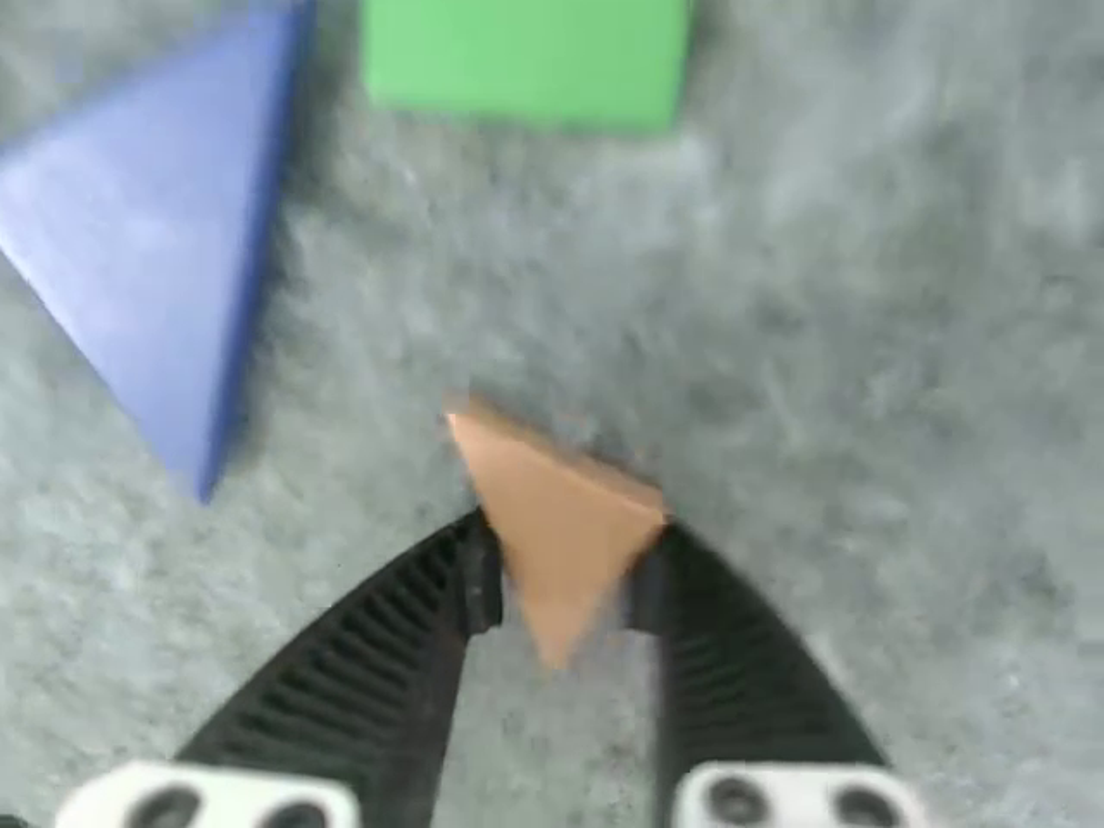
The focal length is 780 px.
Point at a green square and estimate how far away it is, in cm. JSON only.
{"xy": [525, 61], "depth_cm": 9.3}
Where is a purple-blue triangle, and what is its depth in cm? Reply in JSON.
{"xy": [166, 313], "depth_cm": 10.7}
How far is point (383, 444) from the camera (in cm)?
11.9
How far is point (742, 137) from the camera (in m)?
0.101
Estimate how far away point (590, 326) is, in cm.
11.1
